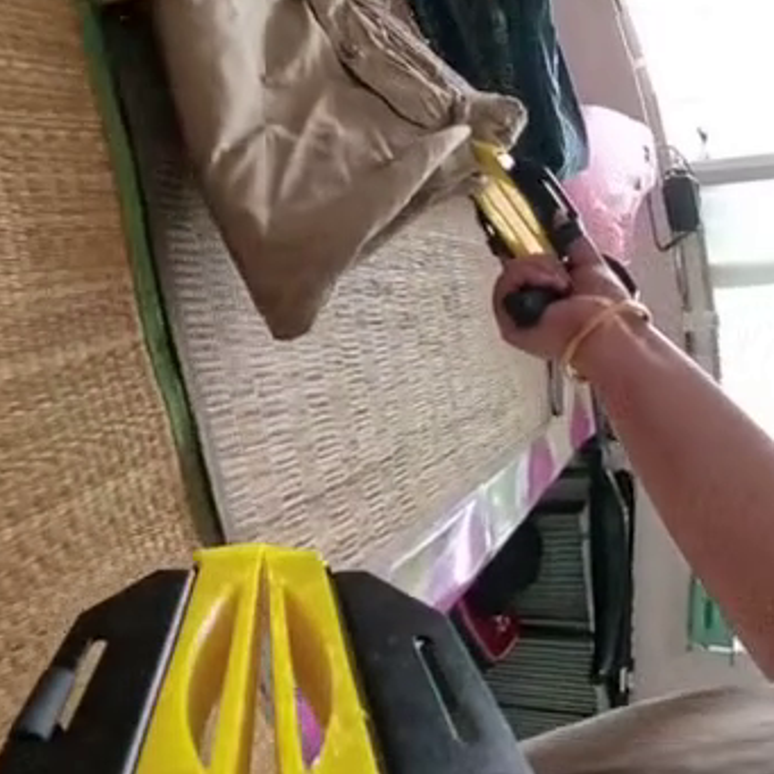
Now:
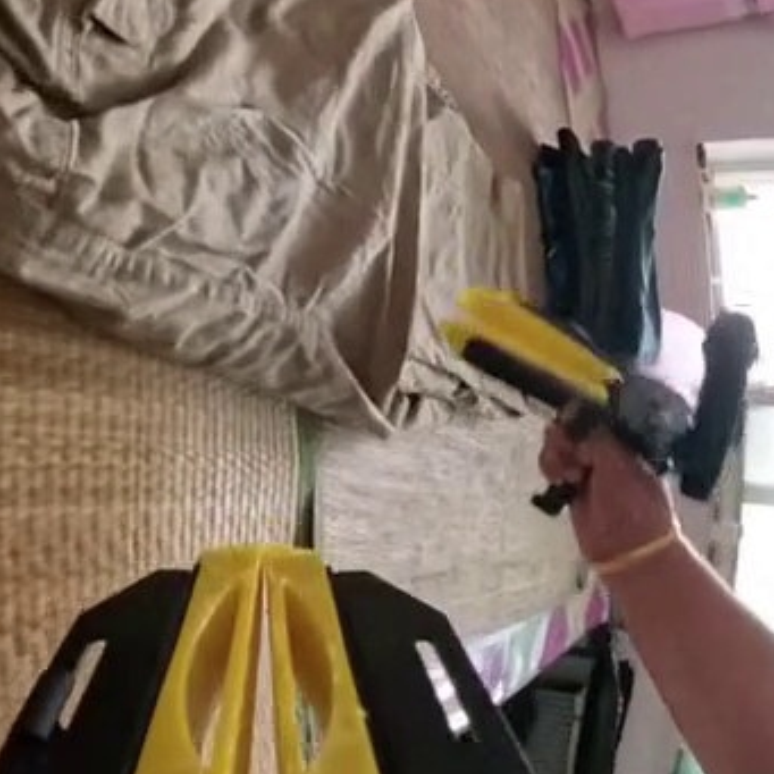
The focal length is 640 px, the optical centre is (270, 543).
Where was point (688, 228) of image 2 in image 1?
[596, 13]
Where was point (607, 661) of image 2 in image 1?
[602, 476]
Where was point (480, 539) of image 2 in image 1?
[426, 406]
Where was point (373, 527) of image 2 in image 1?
[288, 443]
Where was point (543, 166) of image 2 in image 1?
out of view
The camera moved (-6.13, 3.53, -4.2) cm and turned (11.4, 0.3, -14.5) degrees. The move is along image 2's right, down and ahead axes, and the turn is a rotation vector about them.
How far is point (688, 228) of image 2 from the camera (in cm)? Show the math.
Match in image 1: (596, 13)
Lens distortion: too large to triangulate
Estimated depth ≈ 141.9 cm
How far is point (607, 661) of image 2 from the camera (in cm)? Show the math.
Match in image 1: (602, 476)
Lens distortion: too large to triangulate
Estimated depth ≈ 140.3 cm
